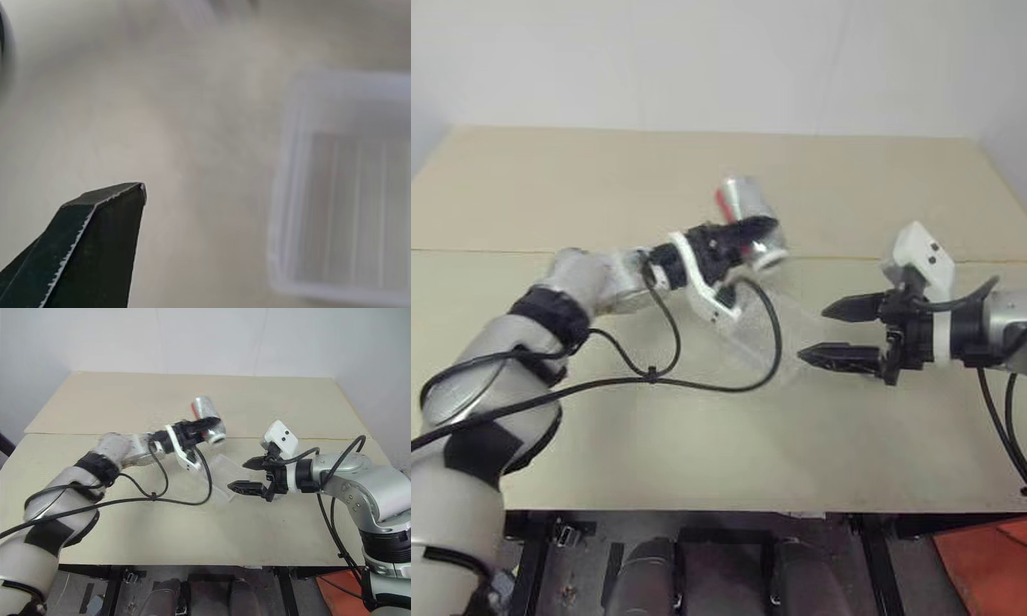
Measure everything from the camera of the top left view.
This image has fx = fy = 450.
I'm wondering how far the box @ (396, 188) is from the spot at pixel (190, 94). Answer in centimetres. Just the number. 14.0
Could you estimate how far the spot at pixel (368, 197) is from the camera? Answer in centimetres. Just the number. 23.3
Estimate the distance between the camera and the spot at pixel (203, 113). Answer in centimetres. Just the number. 28.6
